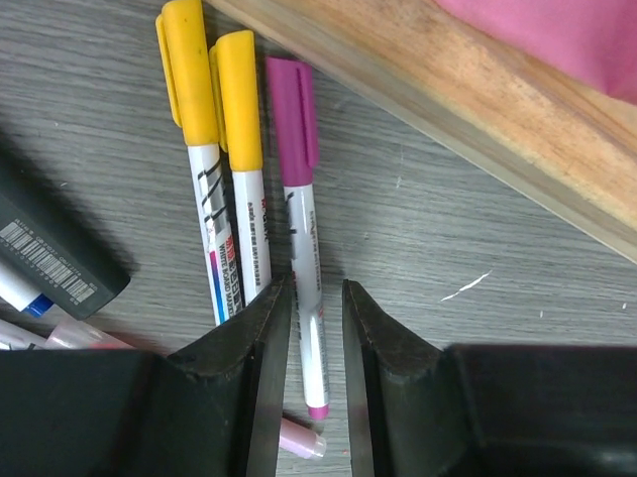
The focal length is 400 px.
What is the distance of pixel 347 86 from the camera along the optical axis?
13.1 cm

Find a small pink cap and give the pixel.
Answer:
(300,440)

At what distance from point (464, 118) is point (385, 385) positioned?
0.231 feet

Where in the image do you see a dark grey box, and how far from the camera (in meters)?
(47,250), 0.127 meters

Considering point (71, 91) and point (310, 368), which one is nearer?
point (71, 91)

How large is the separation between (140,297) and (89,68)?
0.080 metres

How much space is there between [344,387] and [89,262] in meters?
0.113

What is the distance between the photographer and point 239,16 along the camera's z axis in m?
0.115

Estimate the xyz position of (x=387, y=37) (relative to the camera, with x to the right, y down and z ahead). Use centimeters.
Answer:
(1.5, -4.4, 8.5)

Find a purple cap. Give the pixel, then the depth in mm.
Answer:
[292,119], 124 mm

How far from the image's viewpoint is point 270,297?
0.116 metres

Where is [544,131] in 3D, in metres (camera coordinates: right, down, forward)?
(0.055, -0.026, 0.096)

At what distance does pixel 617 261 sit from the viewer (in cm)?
17.3

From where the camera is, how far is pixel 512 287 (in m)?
0.170

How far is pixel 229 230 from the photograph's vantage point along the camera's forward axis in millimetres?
138

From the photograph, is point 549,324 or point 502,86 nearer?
point 502,86

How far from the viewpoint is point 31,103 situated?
0.407 ft

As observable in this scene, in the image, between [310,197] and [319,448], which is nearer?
[310,197]

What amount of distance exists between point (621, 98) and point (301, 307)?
0.130 m

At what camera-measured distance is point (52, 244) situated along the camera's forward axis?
127 millimetres
